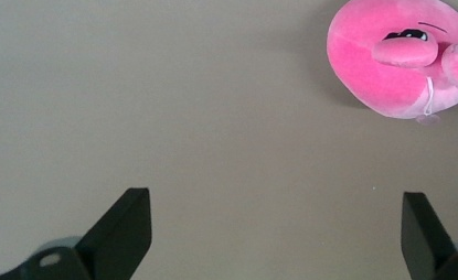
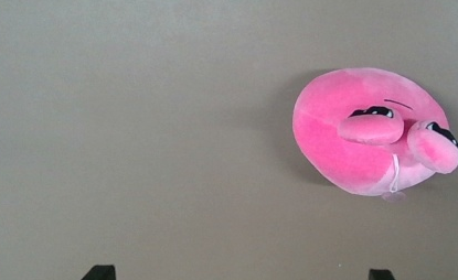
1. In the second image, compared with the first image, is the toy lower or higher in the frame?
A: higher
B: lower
B
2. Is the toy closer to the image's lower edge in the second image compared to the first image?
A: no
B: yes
B
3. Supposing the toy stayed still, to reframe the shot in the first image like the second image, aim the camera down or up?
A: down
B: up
B
